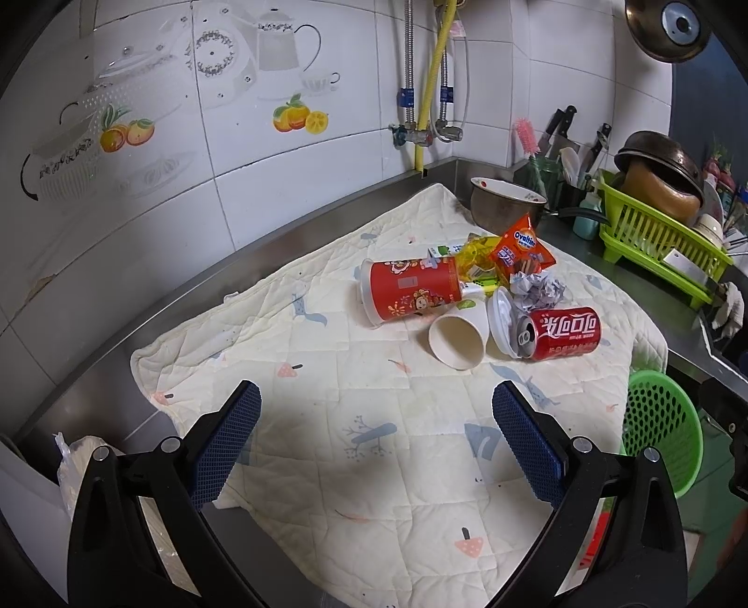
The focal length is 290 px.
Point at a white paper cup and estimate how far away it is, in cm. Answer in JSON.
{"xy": [461, 337], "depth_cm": 33.0}
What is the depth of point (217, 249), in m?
0.33
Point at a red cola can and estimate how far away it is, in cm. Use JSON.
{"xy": [564, 332], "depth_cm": 29.1}
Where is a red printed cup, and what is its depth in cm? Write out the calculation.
Pixel: (409, 290)
Edge pixels: (360, 295), (458, 273)
Apparent size = √((458 − 360)² + (295 − 273)²) = 100 px
True size ≈ 12.2 cm
Distance = focal length × true size ÷ apparent size = 290 × 12.2 ÷ 100 = 35.4 cm
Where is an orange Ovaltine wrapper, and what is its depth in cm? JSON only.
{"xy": [521, 250], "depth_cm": 34.3}
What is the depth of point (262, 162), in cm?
33.2
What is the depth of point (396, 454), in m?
0.26
